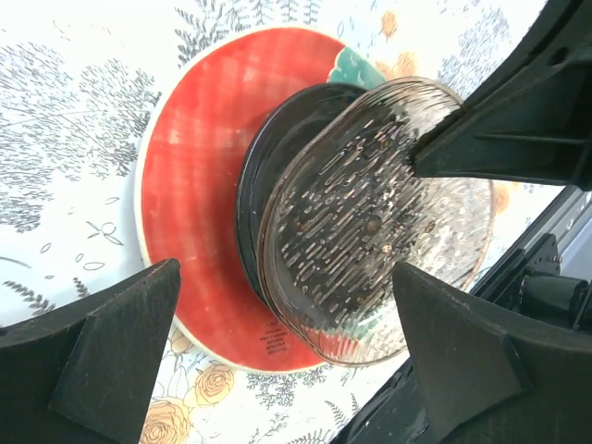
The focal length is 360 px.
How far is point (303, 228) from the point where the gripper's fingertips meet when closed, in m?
0.028

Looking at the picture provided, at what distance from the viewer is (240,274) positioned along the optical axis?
222 mm

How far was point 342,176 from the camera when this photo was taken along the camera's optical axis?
17.8cm

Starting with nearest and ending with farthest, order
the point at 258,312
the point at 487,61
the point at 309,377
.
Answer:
1. the point at 258,312
2. the point at 309,377
3. the point at 487,61

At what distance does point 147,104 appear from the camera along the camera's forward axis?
19.8cm

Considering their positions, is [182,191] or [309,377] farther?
[309,377]

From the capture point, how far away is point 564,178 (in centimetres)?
18.5

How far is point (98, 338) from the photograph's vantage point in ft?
0.285

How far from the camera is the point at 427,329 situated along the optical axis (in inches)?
4.44

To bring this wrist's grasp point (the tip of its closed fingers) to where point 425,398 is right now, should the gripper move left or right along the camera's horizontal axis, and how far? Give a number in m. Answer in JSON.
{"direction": "right", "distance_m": 0.045}

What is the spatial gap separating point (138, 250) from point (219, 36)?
136 millimetres

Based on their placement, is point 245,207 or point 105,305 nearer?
point 105,305

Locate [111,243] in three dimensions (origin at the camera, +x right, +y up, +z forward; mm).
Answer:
(-95, -10, 194)

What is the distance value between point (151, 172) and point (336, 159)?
0.295 ft

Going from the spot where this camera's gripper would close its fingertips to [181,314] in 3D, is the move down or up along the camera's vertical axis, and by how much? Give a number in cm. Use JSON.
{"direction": "down", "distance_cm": 2.9}

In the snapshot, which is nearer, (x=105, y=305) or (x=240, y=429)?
(x=105, y=305)

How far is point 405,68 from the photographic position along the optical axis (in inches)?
12.17

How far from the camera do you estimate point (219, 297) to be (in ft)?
0.690

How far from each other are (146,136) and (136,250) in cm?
6.5

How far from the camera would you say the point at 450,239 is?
218 mm

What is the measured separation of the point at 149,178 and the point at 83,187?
39mm

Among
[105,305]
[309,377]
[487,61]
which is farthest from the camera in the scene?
[487,61]

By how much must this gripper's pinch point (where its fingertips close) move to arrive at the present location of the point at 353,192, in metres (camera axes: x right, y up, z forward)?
(0.034, 0.034, 0.035)

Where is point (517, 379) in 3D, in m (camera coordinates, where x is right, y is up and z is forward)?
(0.044, -0.030, 0.069)

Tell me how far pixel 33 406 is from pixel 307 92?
176 mm

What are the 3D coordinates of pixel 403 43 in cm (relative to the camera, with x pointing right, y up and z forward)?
(9.8, 15.4, 30.5)

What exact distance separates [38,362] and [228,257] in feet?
0.493
